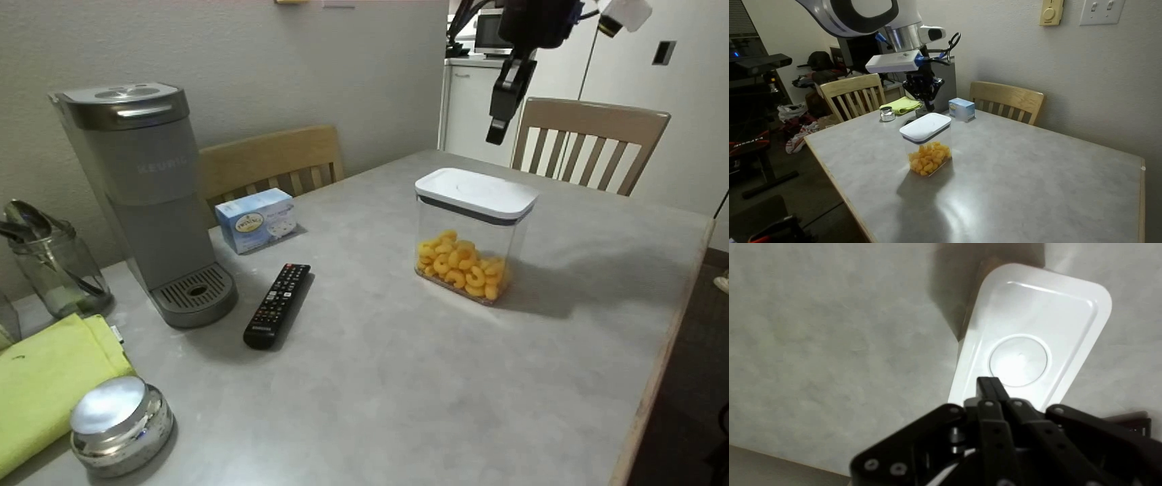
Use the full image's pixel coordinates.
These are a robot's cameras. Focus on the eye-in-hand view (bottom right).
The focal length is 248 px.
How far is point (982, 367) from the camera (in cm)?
23.0
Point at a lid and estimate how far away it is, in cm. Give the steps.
Location: (1034, 313)
Opposite edges: (966, 328), (1085, 359)
Span in the image = √((1085 - 966)² + (359 - 328)²) = 123 px
Actual span ≈ 10.7 cm
Distance from the camera = focal length · actual span / span in the image = 248 · 10.7 / 123 = 21.6 cm
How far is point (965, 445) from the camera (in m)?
0.125
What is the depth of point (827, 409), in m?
0.497
